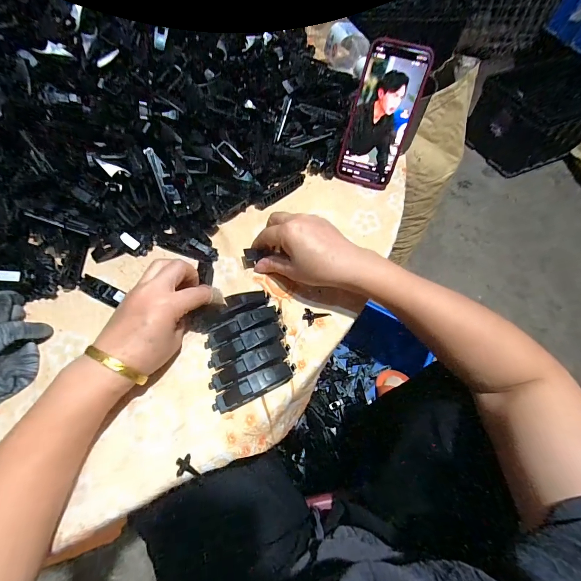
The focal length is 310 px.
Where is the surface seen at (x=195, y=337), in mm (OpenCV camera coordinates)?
(-98, 48, 322)

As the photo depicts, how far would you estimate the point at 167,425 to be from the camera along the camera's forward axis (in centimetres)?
28.1

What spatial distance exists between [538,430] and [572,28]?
5.646ft

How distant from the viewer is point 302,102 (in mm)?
425

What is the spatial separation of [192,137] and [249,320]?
23.9 centimetres

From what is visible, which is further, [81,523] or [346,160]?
[346,160]

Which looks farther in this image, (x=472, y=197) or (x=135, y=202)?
(x=472, y=197)

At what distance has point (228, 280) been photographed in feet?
1.186

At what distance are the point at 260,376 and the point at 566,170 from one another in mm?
1648

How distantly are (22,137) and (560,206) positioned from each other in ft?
5.404

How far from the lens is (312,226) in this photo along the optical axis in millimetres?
310

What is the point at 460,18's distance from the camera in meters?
1.566

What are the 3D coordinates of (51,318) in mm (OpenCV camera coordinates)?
(-250, 30, 328)

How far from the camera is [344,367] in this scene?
3.498 feet

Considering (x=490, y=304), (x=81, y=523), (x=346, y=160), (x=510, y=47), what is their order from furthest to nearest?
(x=510, y=47), (x=490, y=304), (x=346, y=160), (x=81, y=523)

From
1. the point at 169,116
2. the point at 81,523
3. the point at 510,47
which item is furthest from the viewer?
the point at 510,47

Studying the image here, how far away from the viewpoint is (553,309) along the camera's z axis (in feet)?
3.849

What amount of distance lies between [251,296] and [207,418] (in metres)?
0.124

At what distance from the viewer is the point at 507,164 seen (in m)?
1.322

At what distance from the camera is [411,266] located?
4.197 ft

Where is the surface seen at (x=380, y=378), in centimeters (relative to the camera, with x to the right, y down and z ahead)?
(22.4, 21.9, 78.3)

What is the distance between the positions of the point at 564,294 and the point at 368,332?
76.9 cm

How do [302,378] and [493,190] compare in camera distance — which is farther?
[493,190]
